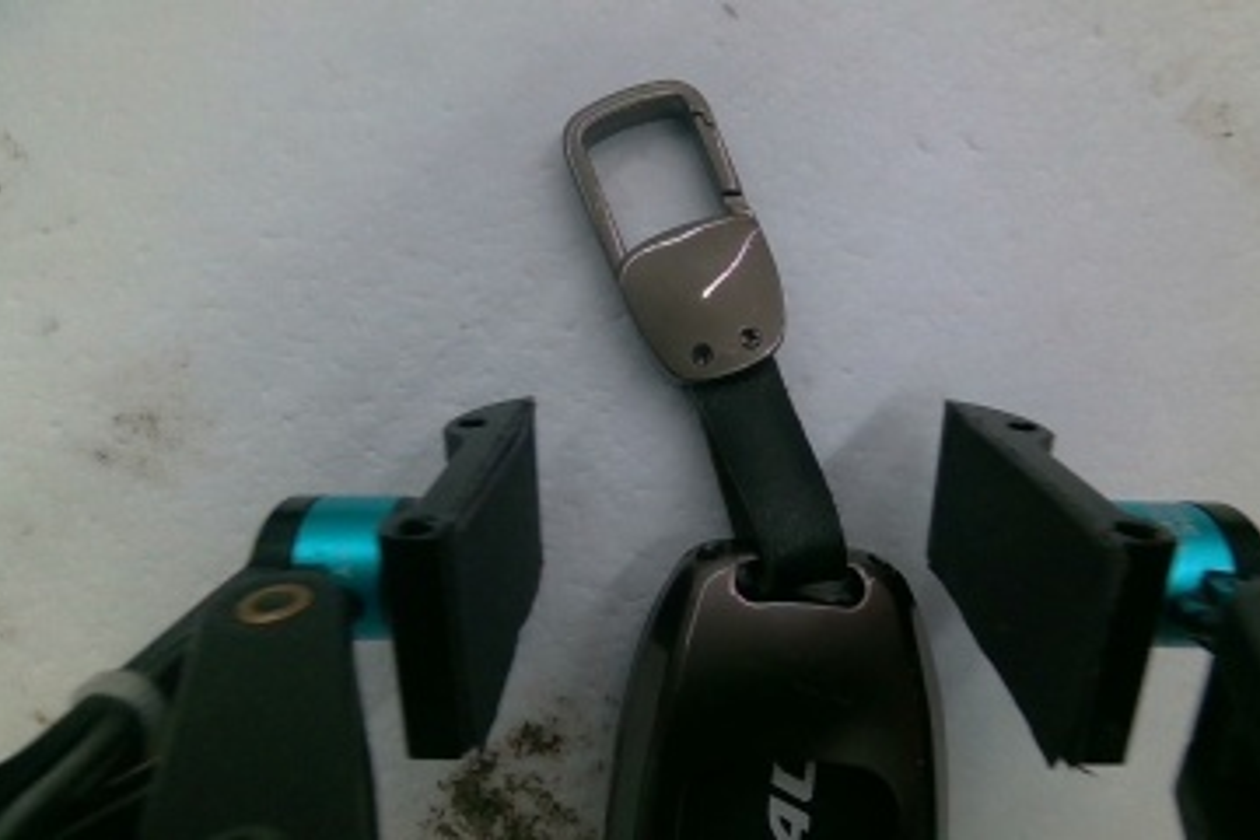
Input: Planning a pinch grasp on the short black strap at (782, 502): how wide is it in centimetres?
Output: 1.2 cm wide.
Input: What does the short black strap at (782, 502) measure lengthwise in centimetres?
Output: Around 2.8 cm long.
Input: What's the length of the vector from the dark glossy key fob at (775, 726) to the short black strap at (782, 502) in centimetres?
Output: The distance is about 2.6 cm.
